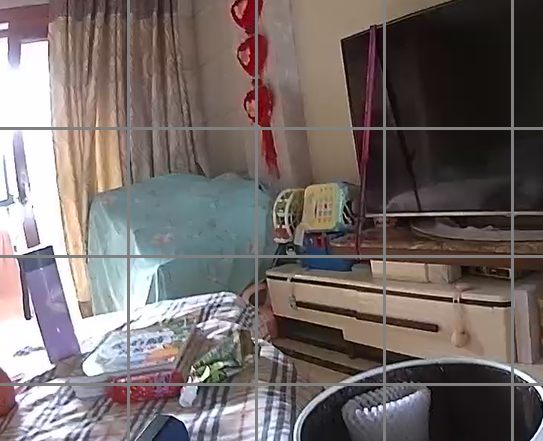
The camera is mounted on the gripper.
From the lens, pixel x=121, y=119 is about 2.73 m away.
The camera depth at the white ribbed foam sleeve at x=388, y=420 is 0.36 m.
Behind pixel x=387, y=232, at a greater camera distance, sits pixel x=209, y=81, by 1.32 m.
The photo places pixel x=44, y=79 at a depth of 2.56 m.
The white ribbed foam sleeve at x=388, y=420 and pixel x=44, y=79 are 2.90 m apart.
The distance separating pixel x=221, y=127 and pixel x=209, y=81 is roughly 0.34 m.
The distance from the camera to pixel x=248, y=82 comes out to 2.38 m.
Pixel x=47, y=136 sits 2.55 m from the camera.
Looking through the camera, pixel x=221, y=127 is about 2.91 m away.
